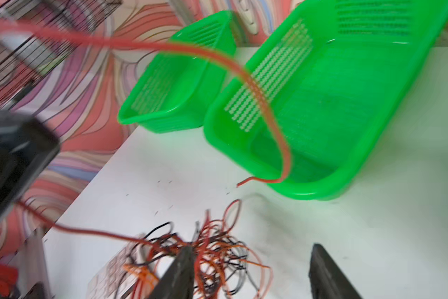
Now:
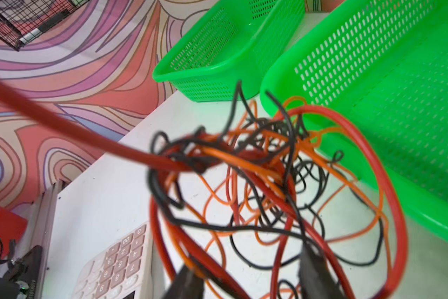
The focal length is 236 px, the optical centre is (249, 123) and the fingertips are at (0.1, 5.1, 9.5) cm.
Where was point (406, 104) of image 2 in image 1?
[297, 118]
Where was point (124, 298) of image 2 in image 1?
[130, 287]
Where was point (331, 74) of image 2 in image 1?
[250, 105]
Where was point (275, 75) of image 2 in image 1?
[211, 114]
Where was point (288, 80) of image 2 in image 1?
[221, 116]
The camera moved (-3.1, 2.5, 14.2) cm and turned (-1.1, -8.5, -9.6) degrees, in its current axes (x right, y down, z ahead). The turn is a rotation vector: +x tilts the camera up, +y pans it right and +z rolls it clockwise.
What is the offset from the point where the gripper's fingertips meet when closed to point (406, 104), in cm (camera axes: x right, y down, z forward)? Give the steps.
Same point in image 1: (297, 118)
Lens distortion: small
With the camera's turn undone = (297, 118) rotated by (1.1, 8.5, 9.6) degrees = (335, 125)
Shift in x = 335 − 406 = -71 px
Pixels from centre = 335 − 249 = 86 px
Depth = (focal length × move right − pixels from centre × move ahead) ÷ shift = (236 × (-3.1) − 86 × 14.2) ÷ (-71) = (-731.6 − 1221.2) ÷ (-71) = -1952.8 ÷ (-71) = 27.5 cm
Right of the camera = (x − centre x) × depth ÷ focal length = (406 − 249) × 27.5 ÷ 236 = 18.3 cm
Down from the camera = (y − centre y) × depth ÷ focal length = (104 − 123) × 27.5 ÷ 236 = -2.2 cm
From the fingertips = (right, down, depth) − fingertips = (18.3, -2.2, 27.5) − (0.1, 5.1, 9.5) = (18.2, -7.3, 18.0) cm
Would the fingertips close on that exact spot? no
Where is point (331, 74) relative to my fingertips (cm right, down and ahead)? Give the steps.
Same point in image 1: (250, 105)
Lens distortion: small
With the camera's turn undone = (250, 105) rotated by (1.1, 8.5, 9.6) degrees = (289, 104)
Shift in x = 289 − 331 = -42 px
Pixels from centre = 289 − 249 = 40 px
Depth = (focal length × move right − pixels from centre × move ahead) ÷ shift = (236 × (-3.1) − 40 × 14.2) ÷ (-42) = (-731.6 − 568) ÷ (-42) = -1299.6 ÷ (-42) = 30.9 cm
Right of the camera ≈ 10.7 cm
Down from the camera ≈ -6.0 cm
From the fingertips = (right, down, depth) − fingertips = (10.7, -6.0, 30.9) − (0.1, 5.1, 9.5) = (10.6, -11.1, 21.4) cm
Would the fingertips close on that exact spot? no
